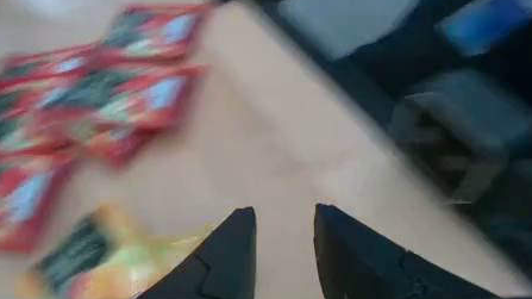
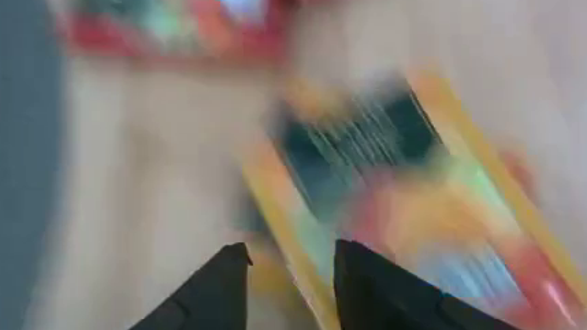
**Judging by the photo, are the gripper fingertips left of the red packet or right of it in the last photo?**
right

